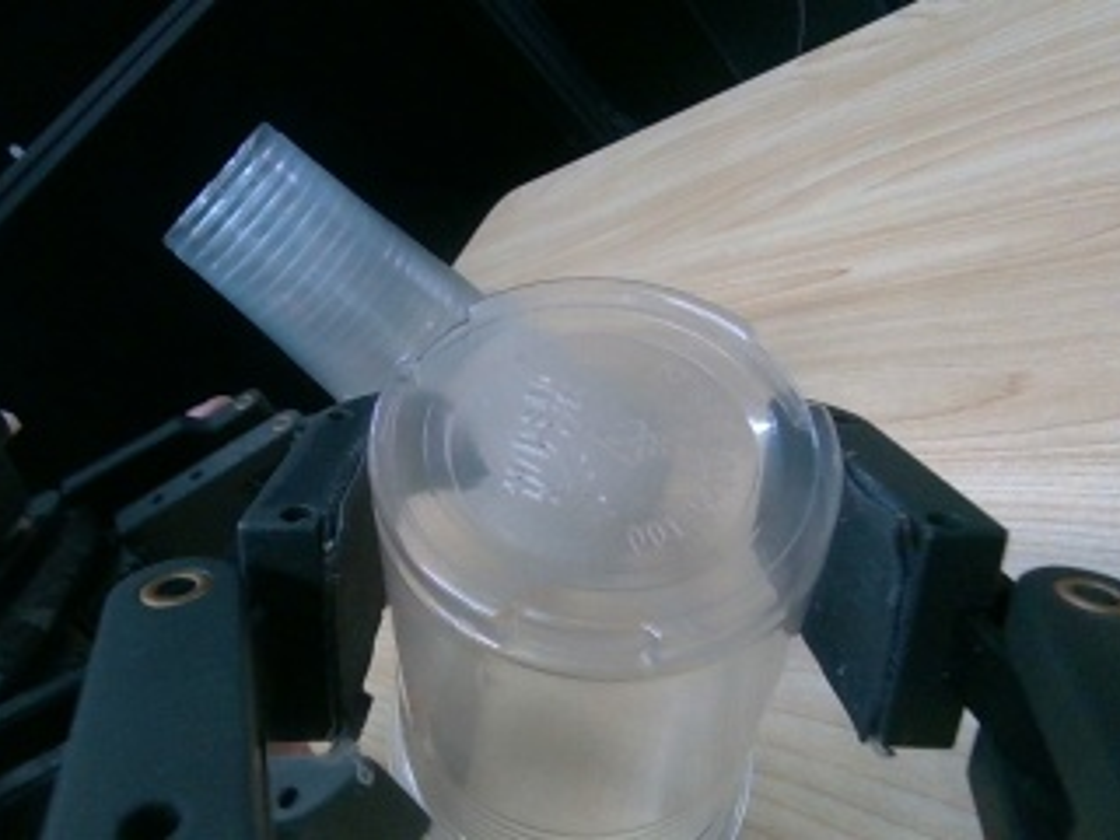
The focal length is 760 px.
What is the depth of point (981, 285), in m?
0.238
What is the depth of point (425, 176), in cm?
141.8
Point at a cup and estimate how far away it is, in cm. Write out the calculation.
Position in the image: (607, 467)
Edges: (386, 560), (820, 560)
Size in pixels = 820 - 386 = 434 px
Actual size ≈ 4.7 cm
Depth = focal length * actual size / size in pixels = 760 * 4.7 / 434 = 8.2 cm
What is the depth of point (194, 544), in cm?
17.2
